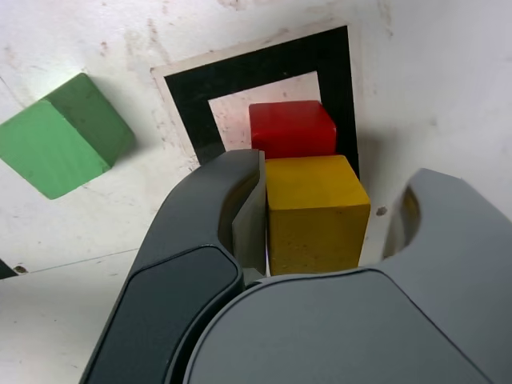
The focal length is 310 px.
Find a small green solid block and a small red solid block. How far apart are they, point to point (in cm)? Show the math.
Small green solid block: pixel (65, 140), depth ≈ 13.9 cm
Small red solid block: pixel (290, 128), depth ≈ 14.3 cm
Gap in the image plane ≈ 10.2 cm
Depth gap = 14.3 - 13.9 = 0.4 cm
Straight-line distance = √(gap in the image plane² + depth gap²) = √(10.2² + 0.4²) = 10.2 cm
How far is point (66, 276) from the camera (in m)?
0.244
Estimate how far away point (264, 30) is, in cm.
15.2
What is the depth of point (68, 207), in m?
0.207
